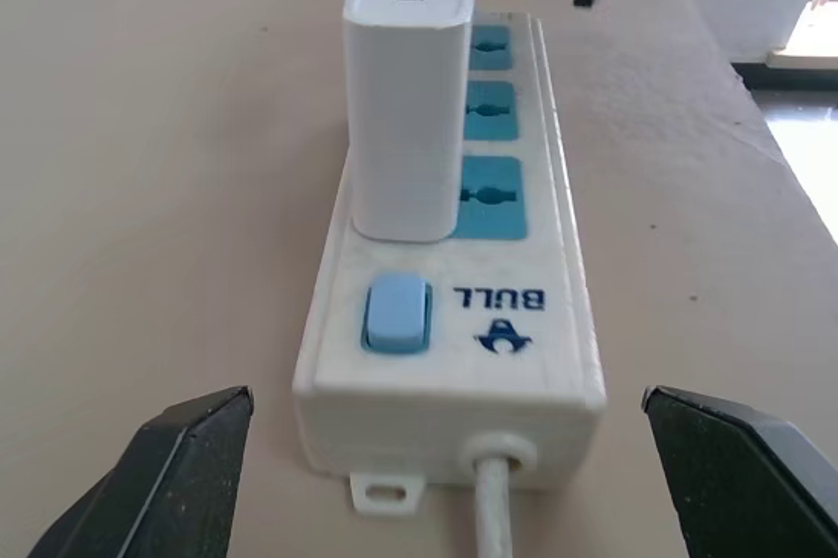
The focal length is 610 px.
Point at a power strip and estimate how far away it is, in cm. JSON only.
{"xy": [448, 356], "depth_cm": 11.1}
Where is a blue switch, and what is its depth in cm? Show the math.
Position in the image: (398, 300)
Edge pixels: (365, 311), (428, 314)
Apparent size = sqrt((428 - 365)^2 + (314 - 311)^2) = 63 px
Physical size: about 1.2 cm
Distance = focal length * physical size / apparent size = 610 * 1.2 / 63 = 11.6 cm
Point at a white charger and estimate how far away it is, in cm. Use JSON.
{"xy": [406, 40], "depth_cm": 10.1}
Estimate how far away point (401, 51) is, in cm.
10.3
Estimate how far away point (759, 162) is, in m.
0.21
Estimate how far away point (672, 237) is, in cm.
18.2
